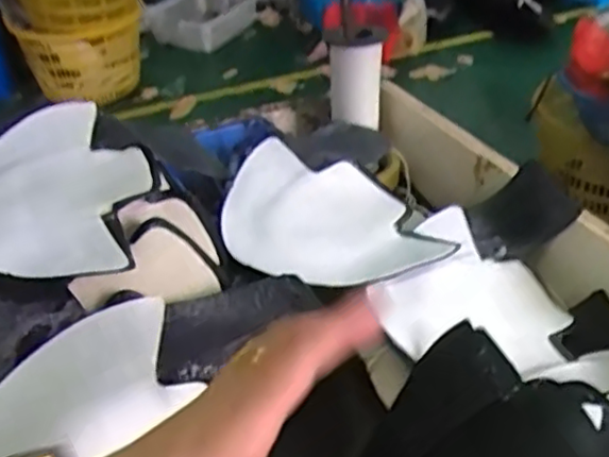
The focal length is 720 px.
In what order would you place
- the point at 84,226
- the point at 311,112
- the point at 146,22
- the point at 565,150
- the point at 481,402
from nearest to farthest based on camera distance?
the point at 481,402 < the point at 84,226 < the point at 311,112 < the point at 565,150 < the point at 146,22

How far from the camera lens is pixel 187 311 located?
428mm

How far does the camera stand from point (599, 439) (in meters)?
0.354

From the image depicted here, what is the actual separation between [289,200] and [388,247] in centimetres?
8.1

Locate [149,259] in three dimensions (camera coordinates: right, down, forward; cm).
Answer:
(-9.5, 1.9, 44.7)

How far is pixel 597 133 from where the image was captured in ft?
5.304

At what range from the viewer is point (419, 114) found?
2.051ft

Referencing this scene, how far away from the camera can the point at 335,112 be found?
64.6 cm

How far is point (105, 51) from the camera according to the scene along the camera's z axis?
2.285m

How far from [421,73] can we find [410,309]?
202.1 cm

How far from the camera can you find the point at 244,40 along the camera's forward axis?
262.8 centimetres

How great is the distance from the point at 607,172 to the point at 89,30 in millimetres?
1533

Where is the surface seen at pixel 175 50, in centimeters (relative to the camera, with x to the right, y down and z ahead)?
(-43.0, -59.7, 242.7)

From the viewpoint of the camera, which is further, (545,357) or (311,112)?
(311,112)

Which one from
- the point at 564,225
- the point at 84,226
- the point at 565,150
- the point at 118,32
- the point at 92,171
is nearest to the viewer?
the point at 84,226

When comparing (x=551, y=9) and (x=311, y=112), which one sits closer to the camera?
(x=311, y=112)

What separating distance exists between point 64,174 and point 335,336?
24.8cm

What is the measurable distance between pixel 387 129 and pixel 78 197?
0.315 meters

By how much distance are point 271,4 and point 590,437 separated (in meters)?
2.602

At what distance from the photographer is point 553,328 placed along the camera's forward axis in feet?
1.536

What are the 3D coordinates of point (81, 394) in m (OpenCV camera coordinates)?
(-0.121, 0.091, 0.398)

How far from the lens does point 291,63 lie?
8.474ft

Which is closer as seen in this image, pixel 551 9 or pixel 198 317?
pixel 198 317
